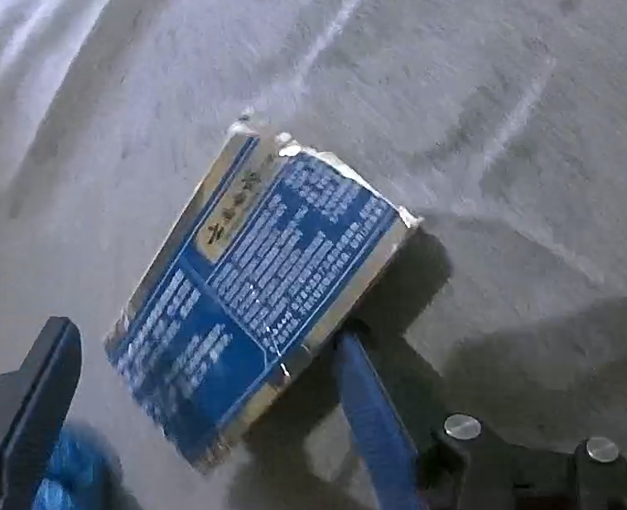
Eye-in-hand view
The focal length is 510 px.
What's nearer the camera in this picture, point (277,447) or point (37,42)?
point (277,447)
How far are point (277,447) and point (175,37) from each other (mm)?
163
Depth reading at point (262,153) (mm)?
131
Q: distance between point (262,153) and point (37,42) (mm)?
189
